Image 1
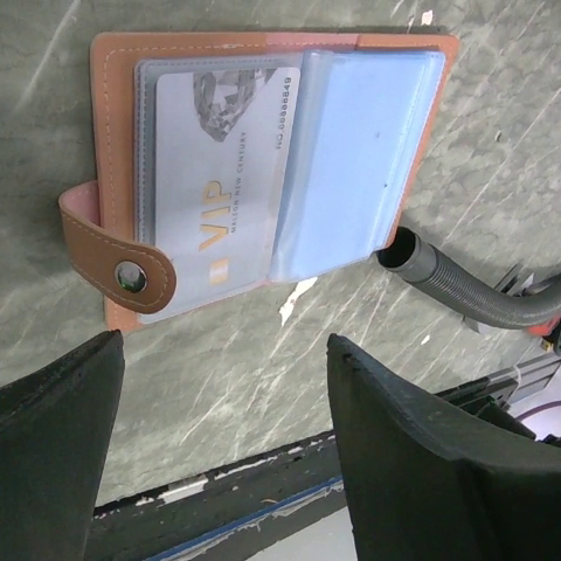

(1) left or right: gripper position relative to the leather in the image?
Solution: Right
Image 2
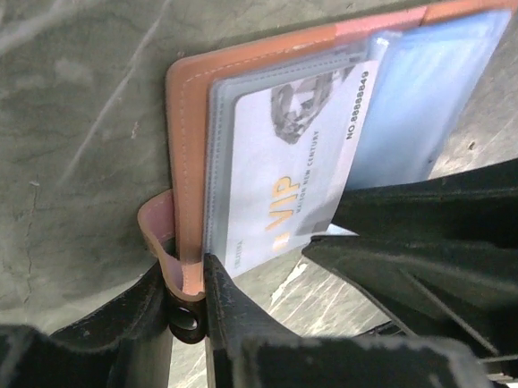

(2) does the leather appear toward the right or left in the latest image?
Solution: Left
